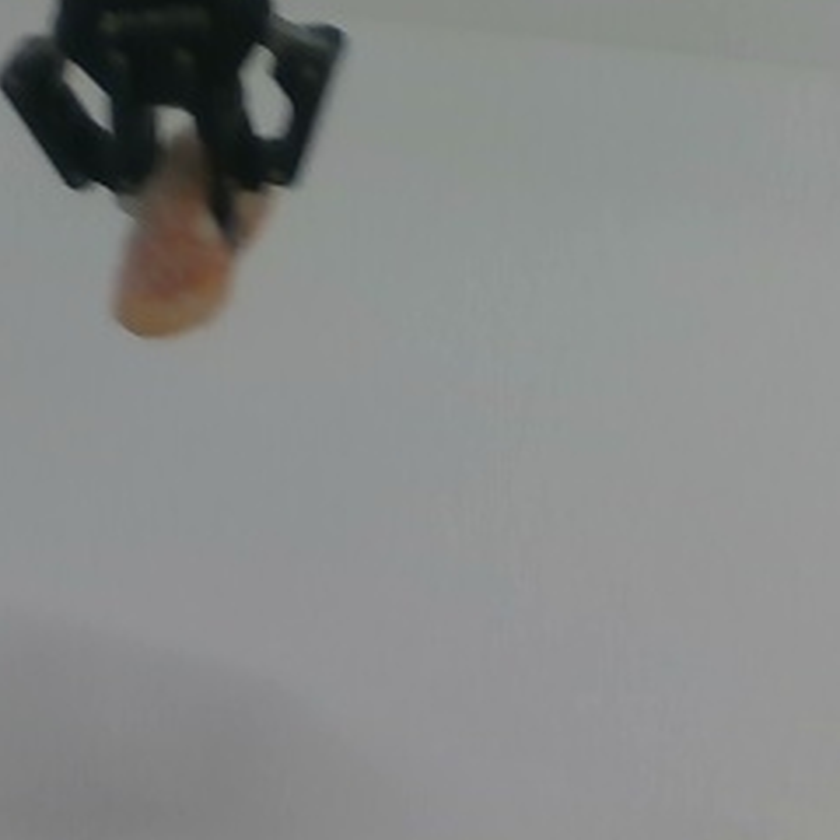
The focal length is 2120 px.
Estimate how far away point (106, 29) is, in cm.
78.1
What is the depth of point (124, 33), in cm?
78.0
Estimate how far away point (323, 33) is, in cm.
78.1
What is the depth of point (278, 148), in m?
0.788
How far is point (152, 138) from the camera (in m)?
0.822
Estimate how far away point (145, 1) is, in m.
0.743
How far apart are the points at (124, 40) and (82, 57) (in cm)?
1.9
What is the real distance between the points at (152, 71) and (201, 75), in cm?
2.3
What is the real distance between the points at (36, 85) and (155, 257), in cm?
8.3
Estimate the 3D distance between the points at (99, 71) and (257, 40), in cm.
6.3
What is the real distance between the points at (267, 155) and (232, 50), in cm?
4.4
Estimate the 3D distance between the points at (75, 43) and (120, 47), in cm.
2.0
